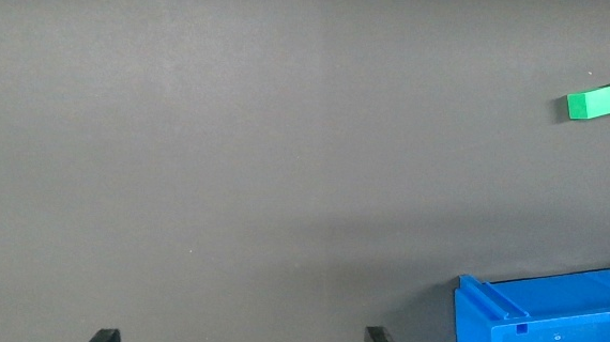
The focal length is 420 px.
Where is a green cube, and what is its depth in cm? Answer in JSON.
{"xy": [586, 104], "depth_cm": 54.6}
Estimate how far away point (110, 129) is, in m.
0.587
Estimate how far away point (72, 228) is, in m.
0.616
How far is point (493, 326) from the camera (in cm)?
48.6
